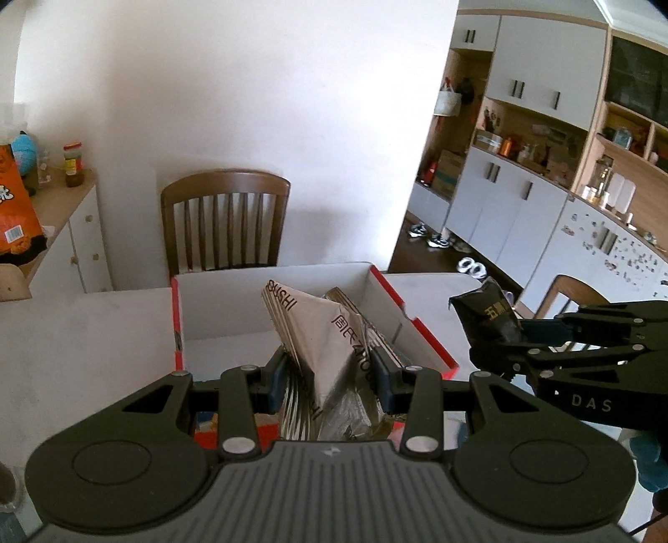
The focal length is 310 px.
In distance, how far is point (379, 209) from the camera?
135.4 centimetres

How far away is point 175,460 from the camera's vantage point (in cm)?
5.0

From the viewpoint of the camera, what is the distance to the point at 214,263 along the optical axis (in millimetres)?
1092

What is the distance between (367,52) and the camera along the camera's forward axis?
91.2 centimetres

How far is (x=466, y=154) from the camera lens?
2345 mm

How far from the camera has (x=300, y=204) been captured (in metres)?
1.19

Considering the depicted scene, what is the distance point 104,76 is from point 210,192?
55.9 cm

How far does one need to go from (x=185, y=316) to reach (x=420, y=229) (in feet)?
8.88

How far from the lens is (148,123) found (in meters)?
0.78

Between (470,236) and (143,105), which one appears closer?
(143,105)

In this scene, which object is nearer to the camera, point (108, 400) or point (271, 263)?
point (108, 400)

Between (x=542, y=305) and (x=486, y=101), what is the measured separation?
2016mm

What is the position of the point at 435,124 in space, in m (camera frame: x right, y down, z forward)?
(1.036, -1.524, 2.705)

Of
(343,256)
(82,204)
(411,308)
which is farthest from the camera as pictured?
(343,256)

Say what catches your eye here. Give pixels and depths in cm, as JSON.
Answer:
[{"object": "silver foil packet", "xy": [322, 334], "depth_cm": 12.8}]

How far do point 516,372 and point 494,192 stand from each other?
7.988ft

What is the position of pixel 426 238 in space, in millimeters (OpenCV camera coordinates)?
(889, -376, 2791)

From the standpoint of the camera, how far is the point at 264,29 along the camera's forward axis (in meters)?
0.74
